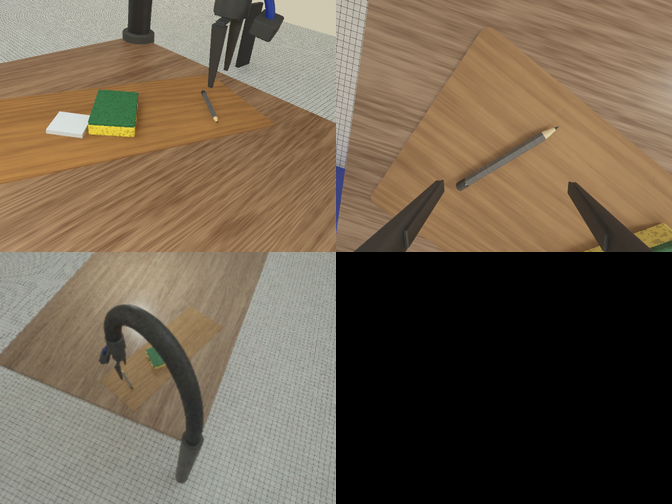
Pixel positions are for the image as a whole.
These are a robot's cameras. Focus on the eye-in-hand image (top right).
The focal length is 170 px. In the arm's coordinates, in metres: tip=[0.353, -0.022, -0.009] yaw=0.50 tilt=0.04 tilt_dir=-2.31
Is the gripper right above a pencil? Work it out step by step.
Pencil: pixel (505, 158)
Where the gripper would land: (508, 151)
Gap right in the image ≈ -0.003 m
Gap up in the image ≈ -0.005 m
Image right, in the arm's axes = (cos(yaw), sin(yaw)) = (cos(0.50), sin(0.50)) = (0.878, 0.479)
Image up, in the arm's axes = (-sin(yaw), cos(yaw)) = (-0.479, 0.878)
Move = gap right * image right + gap up * image up = -0.003 * (0.878, 0.479) + (-0.005) * (-0.479, 0.878) = (0.000, -0.006) m
Target = tip + move = (0.353, -0.022) + (0.000, -0.006) = (0.353, -0.028) m
Distance to move = sqrt(0.000^2 + (-0.006)^2) = 0.006 m
Lined up (within 0.02 m)? 0.006 < 0.02, so yes
